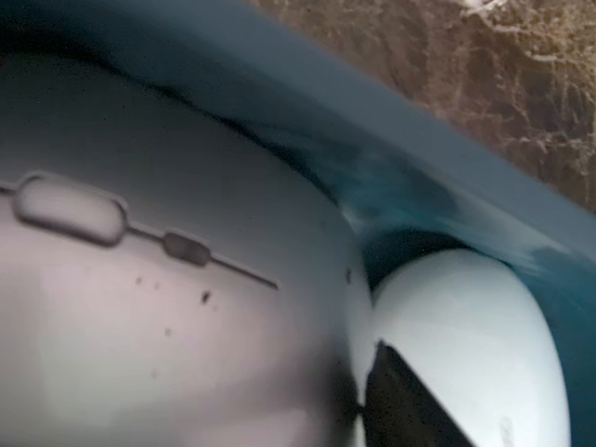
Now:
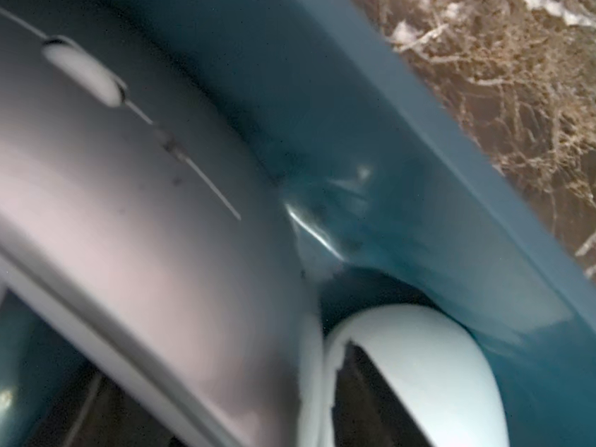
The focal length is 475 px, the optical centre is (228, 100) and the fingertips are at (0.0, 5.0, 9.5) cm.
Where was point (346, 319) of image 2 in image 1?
[389, 275]
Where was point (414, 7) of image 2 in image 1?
out of view
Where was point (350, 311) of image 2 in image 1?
[398, 268]
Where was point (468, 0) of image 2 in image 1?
out of view
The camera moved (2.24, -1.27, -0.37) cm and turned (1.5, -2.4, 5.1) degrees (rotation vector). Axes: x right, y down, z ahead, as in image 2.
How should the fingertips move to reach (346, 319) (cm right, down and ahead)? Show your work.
In image 1: (389, 275)
Lens distortion: small
With the camera's turn undone = (389, 275) rotated by (-1.5, 2.4, -5.1) degrees = (429, 276)
Shift in x = 429 − 346 = 83 px
Pixels from centre = 429 − 228 = 201 px
Depth = (focal length × move right − pixels from centre × move ahead) / shift = (475 × 2.24 − 201 × (-0.37)) / 83 = (1064 − (-74.37)) / 83 = 1138.37 / 83 = 13.7 cm
Right of the camera ≈ 3.4 cm
Down from the camera ≈ 5.9 cm
Offset = (right, down, depth) − fingertips = (3.4, 5.9, 13.7) − (0.0, 5.0, 9.5) = (3.4, 0.9, 4.2) cm
Between the fingers? no
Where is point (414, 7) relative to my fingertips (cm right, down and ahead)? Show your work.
In image 1: out of view, so can't triangulate
Estimated depth ≈ 14.0 cm
Right of the camera = (x − centre x) × depth / focal length = (414 − 228) × 14.0 / 475 = 5.5 cm
Down from the camera = (y − centre y) × depth / focal length = (7 − 100) × 14.0 / 475 = -2.7 cm
Offset = (right, down, depth) − fingertips = (5.5, -2.7, 14.0) − (0.0, 5.0, 9.5) = (5.5, -7.7, 4.5) cm
Between the fingers? no
